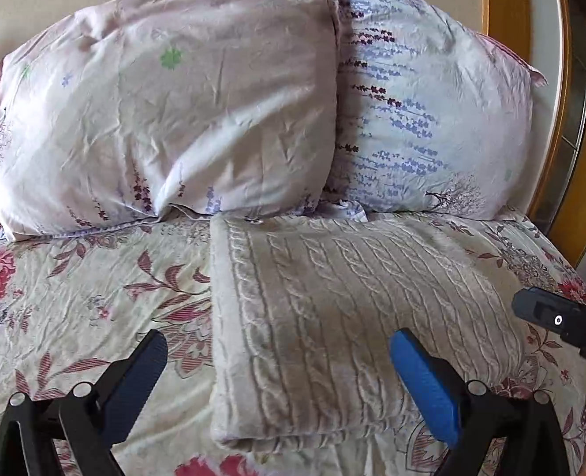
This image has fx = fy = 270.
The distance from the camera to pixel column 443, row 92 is 29.5 cm.
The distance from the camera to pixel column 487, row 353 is 15.5 cm.
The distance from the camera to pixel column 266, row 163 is 29.0 cm.
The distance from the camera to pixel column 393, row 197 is 37.3 cm.
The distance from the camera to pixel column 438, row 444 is 12.6 cm.
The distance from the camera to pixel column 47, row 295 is 20.0 cm.
